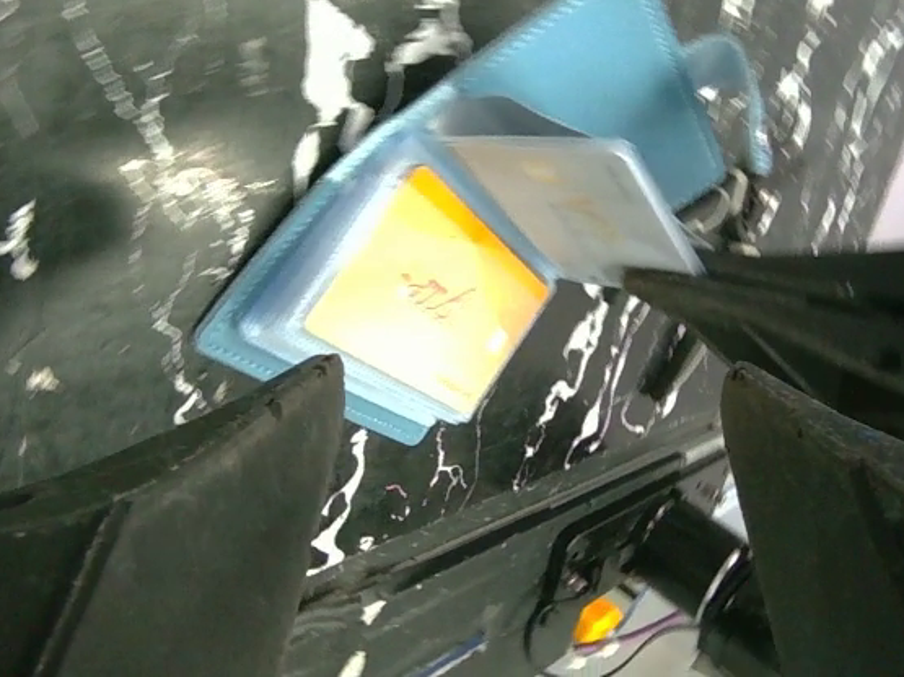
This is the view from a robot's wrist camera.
Input: In which direction and by how much should the end effector translate sideways to align with the light blue card holder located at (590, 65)?
Output: Right 1.6 cm
Input: How far must the jaws travel forward to reach the level of the orange-gold credit card?
a. 2.7 cm
b. 5.3 cm
c. 1.3 cm
Output: b.
Input: How far must I translate sideways so my jaws align with the orange-gold credit card?
a. left 3.1 cm
b. right 3.1 cm
Output: a.
Input: What is the remaining forward travel for the fingers to reach the light blue card holder?
a. 4.6 cm
b. 20.7 cm
c. 9.7 cm
Output: c.
